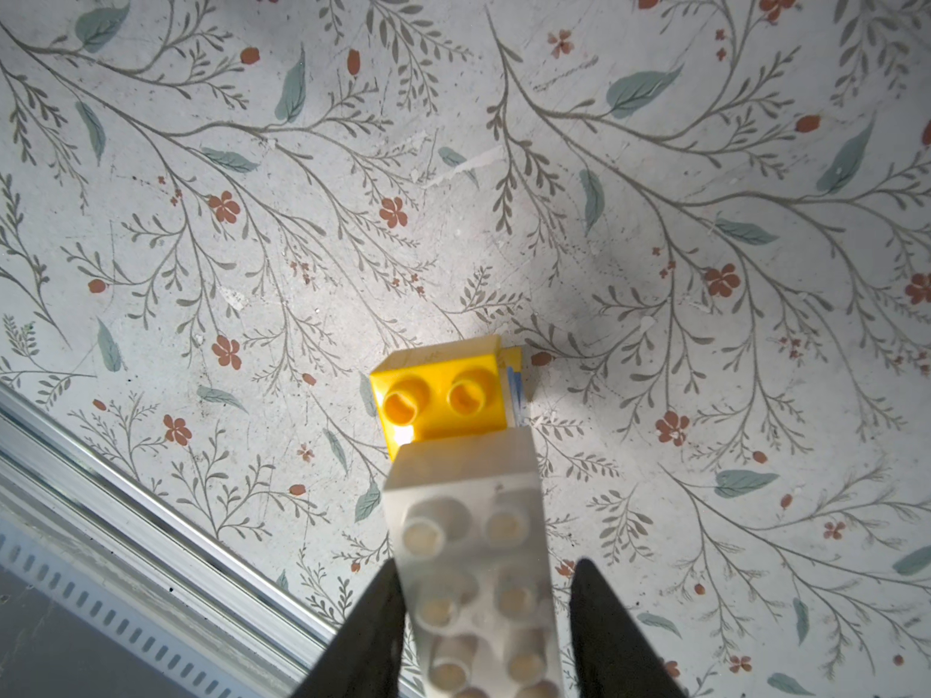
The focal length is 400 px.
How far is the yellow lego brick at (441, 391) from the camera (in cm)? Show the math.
Actual size ~ 3.1 cm
Endpoints: (378, 409), (501, 376)
Size in the image = sqrt((501 - 378)**2 + (409 - 376)**2) = 127 px
Distance from the camera = focal length * actual size / size in the image = 400 * 3.1 / 127 = 9.8 cm
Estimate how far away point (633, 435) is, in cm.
22.2
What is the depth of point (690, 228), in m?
0.191
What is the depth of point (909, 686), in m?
0.252
